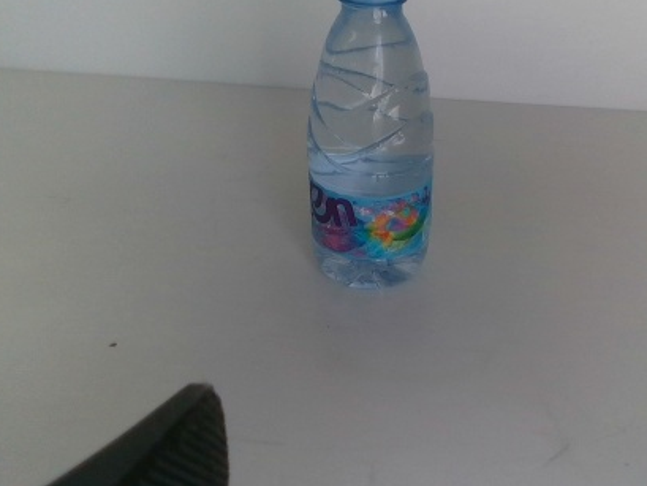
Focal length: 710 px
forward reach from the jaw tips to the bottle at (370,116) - 24 cm
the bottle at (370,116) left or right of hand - Left
